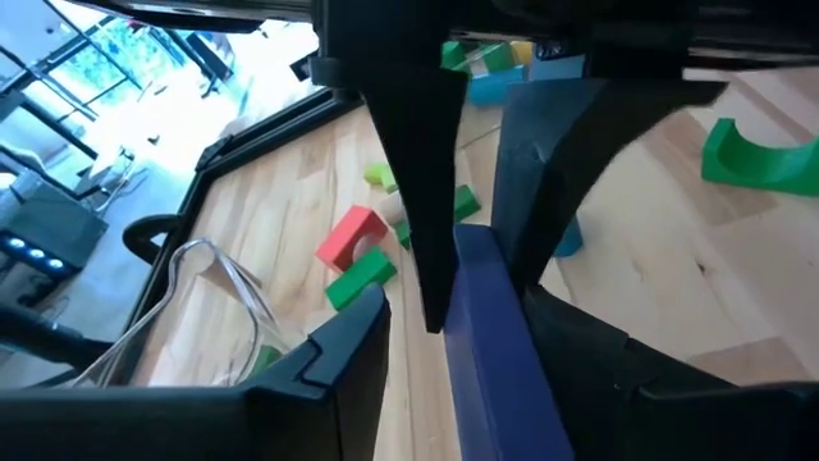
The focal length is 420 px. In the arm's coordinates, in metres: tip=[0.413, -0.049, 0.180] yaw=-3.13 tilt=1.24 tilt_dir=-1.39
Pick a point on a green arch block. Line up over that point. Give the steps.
Green arch block: pixel (744, 164)
Going straight down, the gripper lands at: (451, 306)
Error right in the picture ≈ 0.156 m
Error up in the picture ≈ 0.156 m
Picture right, in the arm's axes = (cos(yaw), sin(yaw)) = (cos(-3.13), sin(-3.13)) = (-1.000, -0.012)
Picture up, in the arm's axes = (-sin(yaw), cos(yaw)) = (0.012, -1.000)
Move = error right * picture right + error up * picture up = 0.156 * (-1.000, -0.012) + 0.156 * (0.012, -1.000) = (-0.154, -0.158) m
New position = tip + move = (0.413, -0.049) + (-0.154, -0.158) = (0.259, -0.207) m
Length of the move = sqrt((-0.154)^2 + (-0.158)^2) = 0.221 m
Lined up before moving (within 0.02 m)? 0.221 >= 0.02, so no
